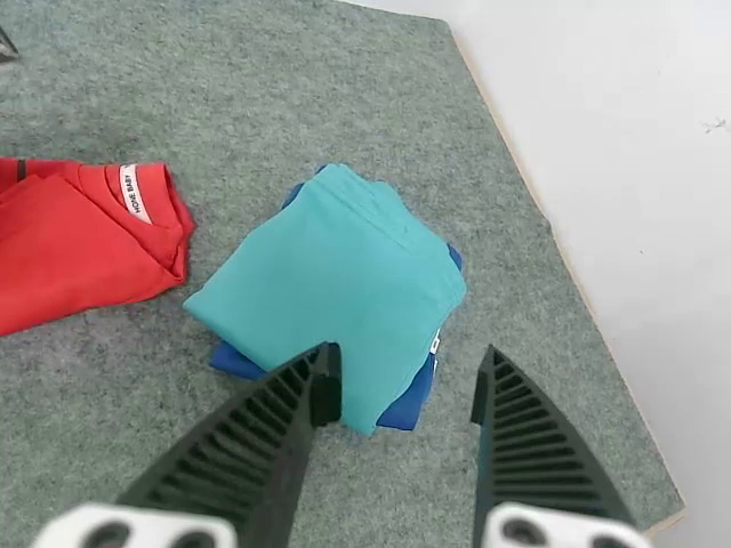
A string stretched from the spot at 69,134 to the teal shirt at 330,267 would measure twenty-two centimetres.
A straight line from the spot at 508,160 to the spot at 205,299 would be thirty-nine centimetres long.
From where the picture was taken, the teal shirt at 330,267 is about thirty-four centimetres away.
The camera is separated from the spot at 641,281 by forty-nine centimetres.
